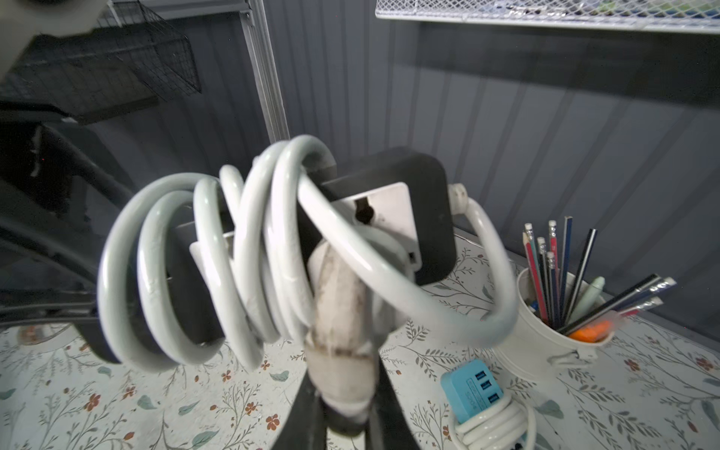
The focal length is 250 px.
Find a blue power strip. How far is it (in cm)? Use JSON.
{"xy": [471, 388], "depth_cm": 27.7}
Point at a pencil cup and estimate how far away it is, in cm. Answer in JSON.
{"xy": [536, 352], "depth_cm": 29.4}
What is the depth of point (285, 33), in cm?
58.9
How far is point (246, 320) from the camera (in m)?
0.085
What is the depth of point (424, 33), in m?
0.409
